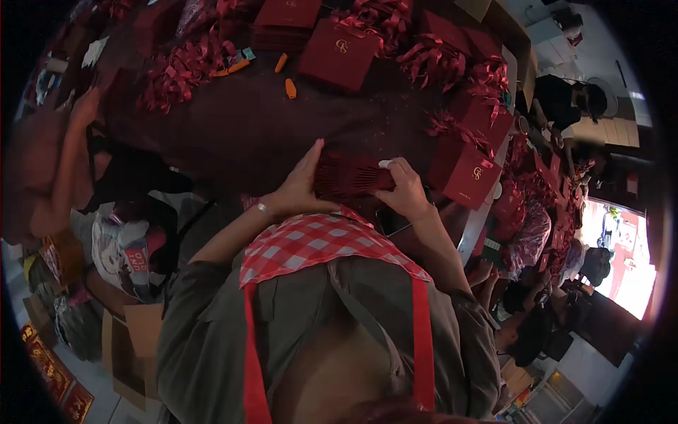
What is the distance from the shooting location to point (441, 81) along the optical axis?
462 millimetres

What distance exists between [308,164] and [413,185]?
0.197m

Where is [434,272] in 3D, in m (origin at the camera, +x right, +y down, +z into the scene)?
(0.190, 0.105, 0.362)

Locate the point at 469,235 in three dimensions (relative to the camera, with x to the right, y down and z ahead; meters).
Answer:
(0.445, 0.063, 0.602)

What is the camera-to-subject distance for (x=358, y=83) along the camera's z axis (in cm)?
40.4

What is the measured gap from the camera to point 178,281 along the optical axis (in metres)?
0.251

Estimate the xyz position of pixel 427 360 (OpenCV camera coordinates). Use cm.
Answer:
(8.4, 12.7, 14.6)

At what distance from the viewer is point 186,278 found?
25.3 cm

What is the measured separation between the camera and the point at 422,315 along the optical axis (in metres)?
0.178

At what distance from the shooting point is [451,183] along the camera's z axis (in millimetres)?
469

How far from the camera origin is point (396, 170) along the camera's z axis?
0.375 m

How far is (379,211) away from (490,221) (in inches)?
27.36

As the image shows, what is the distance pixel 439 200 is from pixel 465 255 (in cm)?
23.0

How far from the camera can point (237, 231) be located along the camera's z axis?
34.3 cm

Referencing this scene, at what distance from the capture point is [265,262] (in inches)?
7.85

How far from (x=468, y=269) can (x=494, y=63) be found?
0.933 meters

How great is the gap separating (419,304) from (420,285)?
2.3cm

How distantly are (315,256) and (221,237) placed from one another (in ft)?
0.750

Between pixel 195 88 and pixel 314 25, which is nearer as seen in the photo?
pixel 314 25

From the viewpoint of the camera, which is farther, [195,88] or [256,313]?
[195,88]

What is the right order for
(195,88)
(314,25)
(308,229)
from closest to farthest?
1. (308,229)
2. (314,25)
3. (195,88)

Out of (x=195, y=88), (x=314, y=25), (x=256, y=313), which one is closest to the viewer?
(x=256, y=313)
